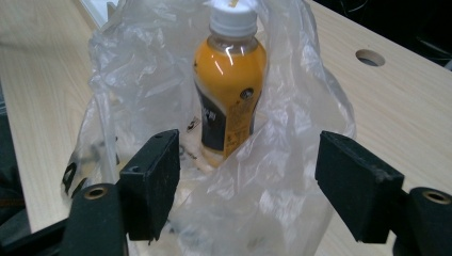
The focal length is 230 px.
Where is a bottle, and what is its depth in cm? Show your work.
Pixel: (229, 62)
Opposite edges: (197, 85), (262, 81)
Apparent size = √((262 - 197)² + (85 - 81)²) = 65 px
Actual size ≈ 4.8 cm
Distance from the camera = focal length · actual size / apparent size = 230 · 4.8 / 65 = 17.0 cm
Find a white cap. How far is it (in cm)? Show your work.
Pixel: (232, 15)
Opposite edges: (210, 18), (256, 18)
Apparent size = 256 - 210 = 46 px
Actual size ≈ 2.9 cm
Distance from the camera = focal length · actual size / apparent size = 230 · 2.9 / 46 = 14.5 cm
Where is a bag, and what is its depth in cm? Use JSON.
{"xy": [148, 33], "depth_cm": 21.3}
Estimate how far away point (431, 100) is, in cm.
33.5
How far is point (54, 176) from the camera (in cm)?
24.3
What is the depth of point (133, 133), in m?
0.232
